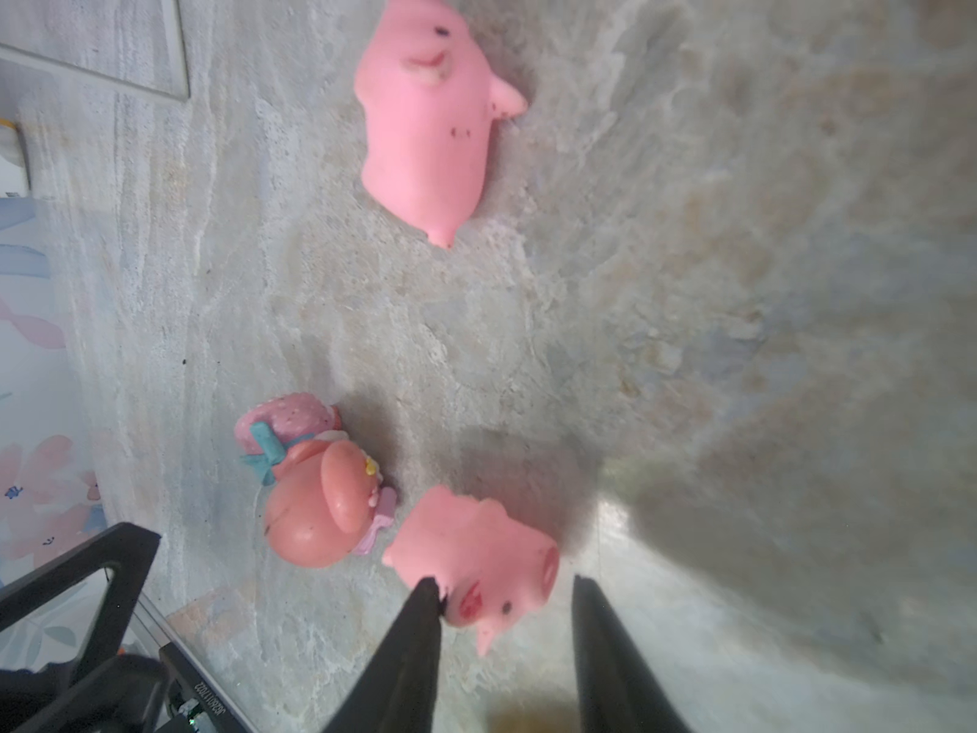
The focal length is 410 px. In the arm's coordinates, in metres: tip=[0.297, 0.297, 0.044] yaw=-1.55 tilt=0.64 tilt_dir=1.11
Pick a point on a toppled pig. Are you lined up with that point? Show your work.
Toppled pig: pixel (477, 557)
Where the gripper would land if it went straight down: (537, 575)
Error right in the picture ≈ -0.013 m
Error up in the picture ≈ 0.004 m
Picture right, in the arm's axes = (cos(yaw), sin(yaw)) = (cos(-1.55), sin(-1.55)) = (0.021, -1.000)
Picture up, in the arm's axes = (-sin(yaw), cos(yaw)) = (1.000, 0.021)
Move = error right × picture right + error up × picture up = -0.013 × (0.021, -1.000) + 0.004 × (1.000, 0.021) = (0.004, 0.013) m
New position = tip + move = (0.297, 0.297) + (0.004, 0.013) = (0.301, 0.310) m
Distance to move = √(0.004² + 0.013²) = 0.014 m
Lined up (within 0.02 m)? 0.014 < 0.02, so yes
